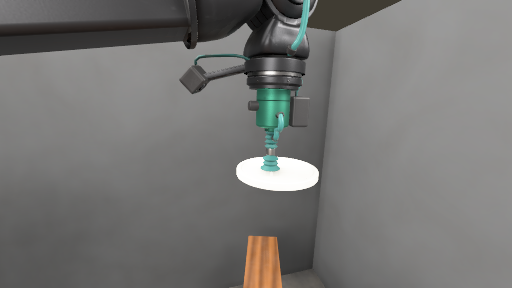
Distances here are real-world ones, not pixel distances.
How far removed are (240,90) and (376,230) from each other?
891mm

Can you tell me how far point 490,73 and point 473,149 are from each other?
20.2 cm

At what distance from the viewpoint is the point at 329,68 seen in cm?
113.0

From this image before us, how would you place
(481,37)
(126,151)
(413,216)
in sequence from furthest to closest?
(126,151), (413,216), (481,37)

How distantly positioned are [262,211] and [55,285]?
1.05 m

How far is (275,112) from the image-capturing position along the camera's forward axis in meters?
0.23

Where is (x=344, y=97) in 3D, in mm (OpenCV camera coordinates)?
(456, -240, 1051)

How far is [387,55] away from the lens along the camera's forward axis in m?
0.81

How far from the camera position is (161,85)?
917mm

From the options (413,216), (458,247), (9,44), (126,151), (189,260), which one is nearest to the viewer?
(9,44)

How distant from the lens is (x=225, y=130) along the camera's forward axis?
1040 mm

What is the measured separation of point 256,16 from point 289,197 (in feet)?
3.73

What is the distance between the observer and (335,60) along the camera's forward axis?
110.9 centimetres

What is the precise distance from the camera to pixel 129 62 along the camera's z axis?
86.5cm

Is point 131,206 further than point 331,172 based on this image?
No

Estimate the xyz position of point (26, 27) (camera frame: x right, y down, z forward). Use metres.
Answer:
(-0.143, -0.073, 0.127)

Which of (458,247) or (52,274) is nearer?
(458,247)

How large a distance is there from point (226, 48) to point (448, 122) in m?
0.89

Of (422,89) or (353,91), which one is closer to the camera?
(422,89)

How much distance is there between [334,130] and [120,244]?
125.5 centimetres

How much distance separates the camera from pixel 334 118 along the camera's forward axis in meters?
1.13

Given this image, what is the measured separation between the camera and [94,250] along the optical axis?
98.3 cm

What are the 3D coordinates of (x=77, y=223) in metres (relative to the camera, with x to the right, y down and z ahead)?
(-0.821, 0.365, 0.938)
